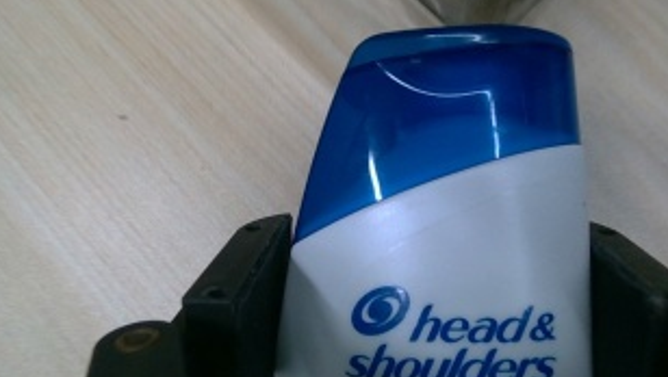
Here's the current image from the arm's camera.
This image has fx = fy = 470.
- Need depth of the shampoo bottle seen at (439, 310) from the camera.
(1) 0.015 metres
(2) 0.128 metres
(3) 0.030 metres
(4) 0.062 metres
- 4
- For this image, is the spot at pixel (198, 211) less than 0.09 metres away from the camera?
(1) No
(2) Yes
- 1
